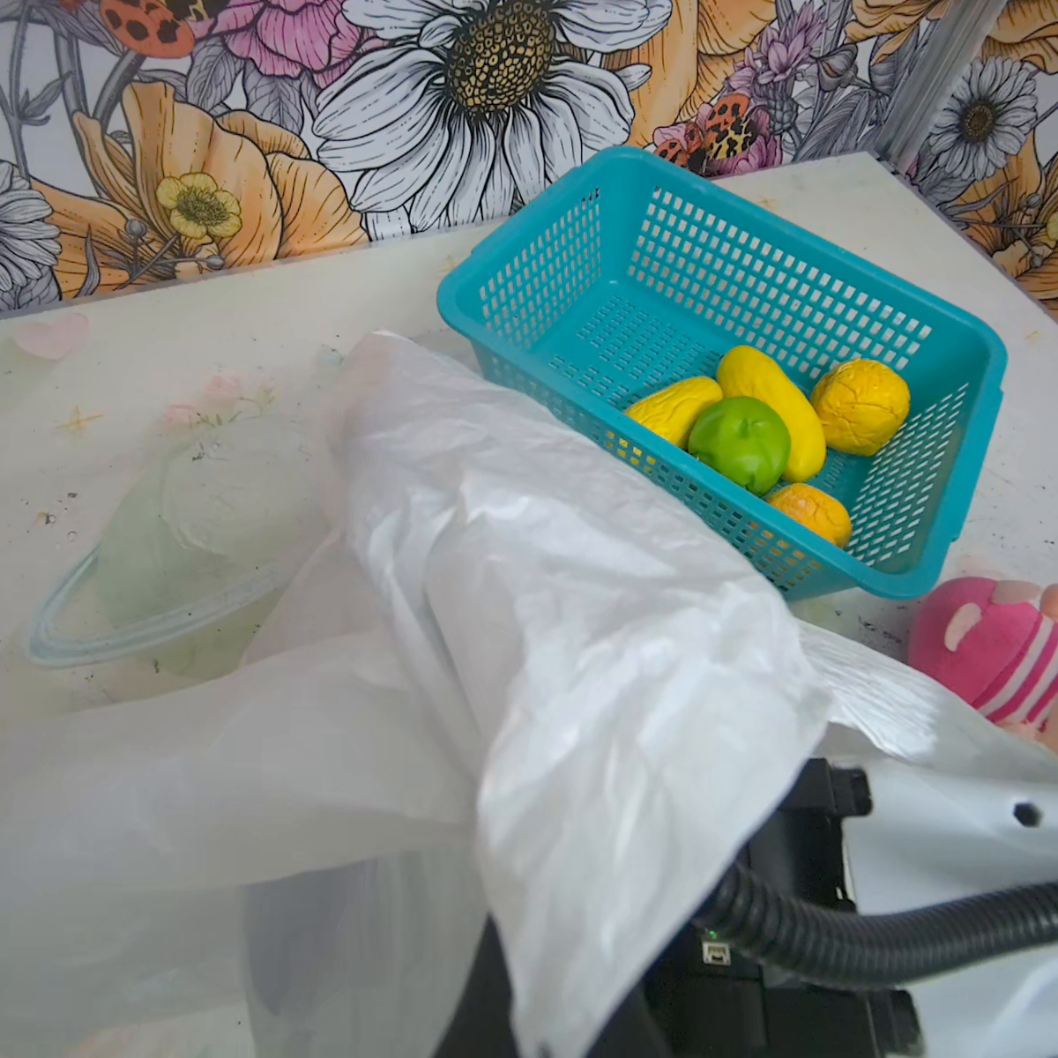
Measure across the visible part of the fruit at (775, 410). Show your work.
Real size ≈ 11.6 cm
Edge pixels: (731, 349), (819, 470)
Size in pixels = sqrt((819 - 731)^2 + (470 - 349)^2) = 150 px
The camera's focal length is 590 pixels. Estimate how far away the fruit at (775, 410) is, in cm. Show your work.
Depth = focal length * real size / size in pixels = 590 * 11.6 / 150 = 45.6 cm
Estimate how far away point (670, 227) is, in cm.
52.6
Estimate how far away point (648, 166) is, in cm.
51.1
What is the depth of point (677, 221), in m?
0.521
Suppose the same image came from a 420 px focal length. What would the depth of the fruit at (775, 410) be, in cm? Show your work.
Depth = focal length * real size / size in pixels = 420 * 11.6 / 150 = 32.5 cm
